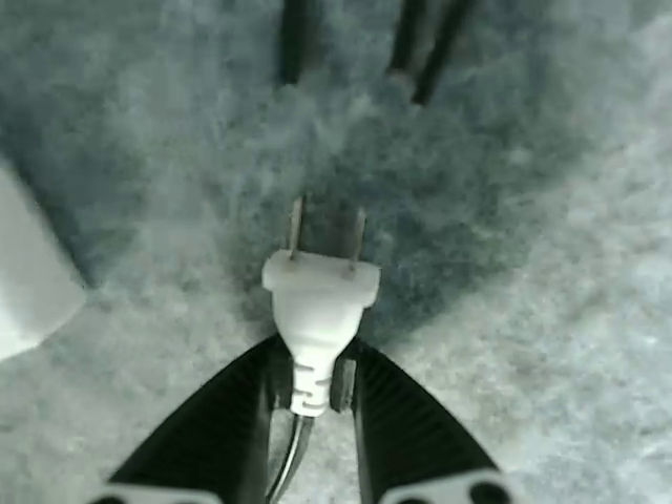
**Estimate the camera's range to the grey mat seen at 546,315.
(1) 5.4 cm
(2) 11.6 cm
(3) 2.5 cm**
(2) 11.6 cm

**Can you tell how far the white two-prong plug seen at 317,294 is from the camera?
(1) 20.1 cm
(2) 9.4 cm
(3) 4.4 cm
(4) 43.1 cm**
(2) 9.4 cm

**Give the depth of the surface at 331,401 relative to the camera.
(1) 11.3 cm
(2) 20.2 cm
(3) 36.0 cm
(4) 64.3 cm**
(1) 11.3 cm

**does the surface at 208,337 sit closer to the lens than the surface at 315,276 does
(1) No
(2) Yes**
(1) No

**How much distance separates the camera from the surface at 321,419?
(1) 12.6 cm
(2) 41.8 cm
(3) 7.0 cm
(4) 23.0 cm**
(1) 12.6 cm

